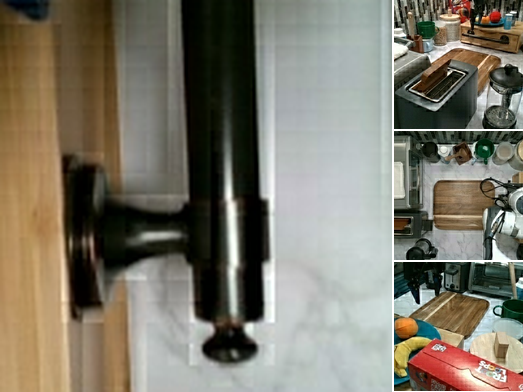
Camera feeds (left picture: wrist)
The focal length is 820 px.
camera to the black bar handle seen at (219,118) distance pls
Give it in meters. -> approximately 0.244 meters
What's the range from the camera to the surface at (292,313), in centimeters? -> approximately 33.6 centimeters
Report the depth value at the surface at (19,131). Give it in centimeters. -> approximately 20.5 centimeters
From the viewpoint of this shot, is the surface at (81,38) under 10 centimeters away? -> no
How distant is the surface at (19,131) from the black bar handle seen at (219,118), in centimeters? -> approximately 6.4 centimeters
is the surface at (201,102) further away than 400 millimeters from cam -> no
